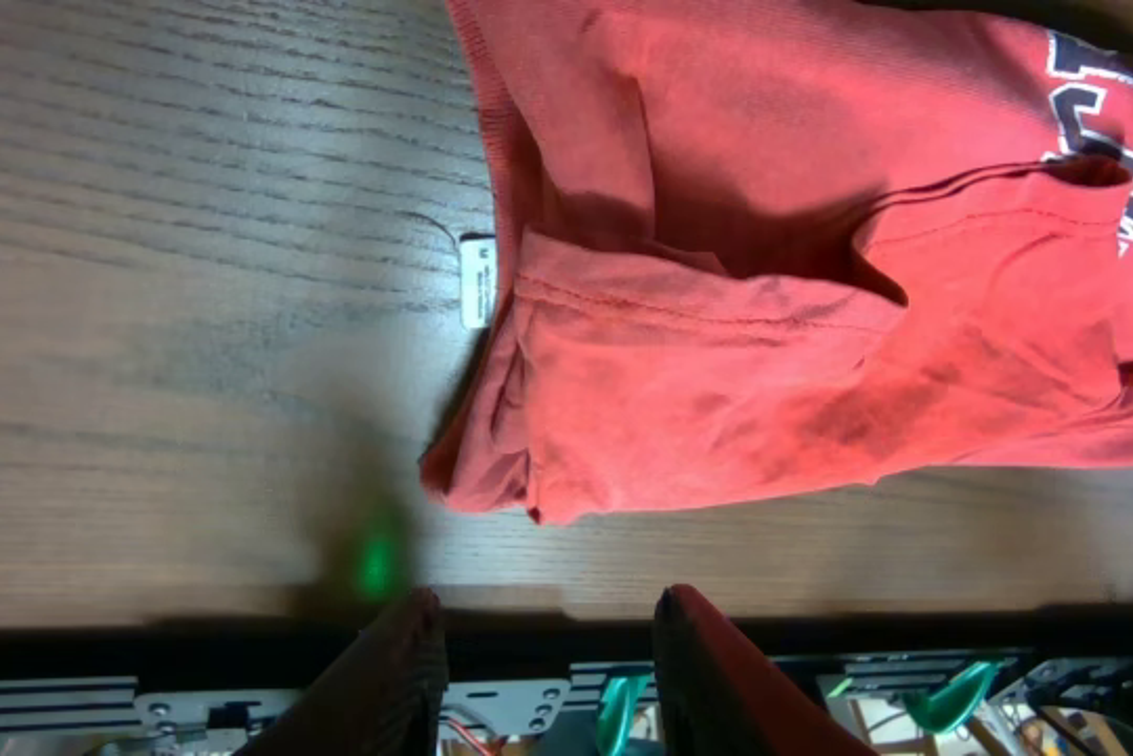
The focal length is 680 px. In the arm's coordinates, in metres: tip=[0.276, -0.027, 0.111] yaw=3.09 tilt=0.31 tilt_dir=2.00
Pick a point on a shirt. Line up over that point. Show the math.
Shirt: pixel (821, 316)
Where the gripper would land: (483, 203)
Offset right in the picture ≈ 0.084 m
Offset up in the picture ≈ -0.016 m
Picture right, in the arm's axes = (cos(yaw), sin(yaw)) = (cos(3.09), sin(3.09)) = (-0.999, 0.052)
Picture up, in the arm's axes = (-sin(yaw), cos(yaw)) = (-0.052, -0.999)
Move = offset right × picture right + offset up × picture up = 0.084 × (-0.999, 0.052) + (-0.016) × (-0.052, -0.999) = (-0.083, 0.020) m
Target = tip + move = (0.276, -0.027) + (-0.083, 0.020) = (0.193, -0.007) m
Distance to move = √((-0.083)² + 0.020²) = 0.085 m
Lined up already (within 0.02 m)? 0.085 ≥ 0.02, so no
